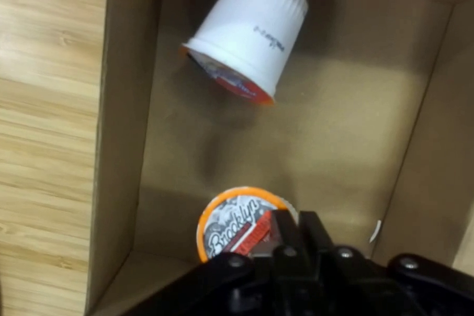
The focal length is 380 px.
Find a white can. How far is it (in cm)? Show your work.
Location: (240, 43)
Opposite edges: (203, 22), (290, 54)
Apparent size = √((290 - 203)² + (54 - 22)²) = 93 px
Actual size ≈ 3.9 cm
Depth = focal length · actual size / apparent size = 380 · 3.9 / 93 = 15.9 cm
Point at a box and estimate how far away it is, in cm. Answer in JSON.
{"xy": [406, 139], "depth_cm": 20.8}
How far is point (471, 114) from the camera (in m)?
0.159
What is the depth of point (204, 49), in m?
0.155
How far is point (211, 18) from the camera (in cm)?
15.8
